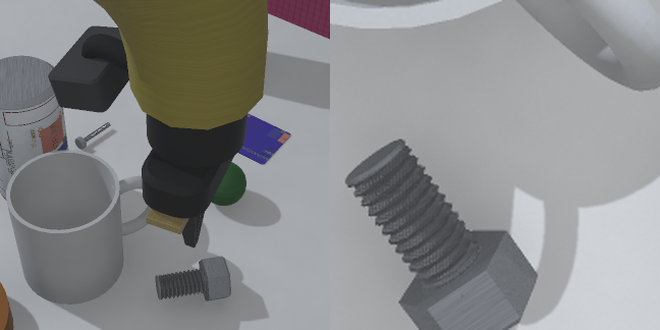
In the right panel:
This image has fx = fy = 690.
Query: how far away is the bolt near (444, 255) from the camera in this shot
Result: 0.179m.
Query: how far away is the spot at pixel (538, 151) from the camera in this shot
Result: 0.201m.
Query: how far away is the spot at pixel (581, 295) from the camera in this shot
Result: 0.213m.
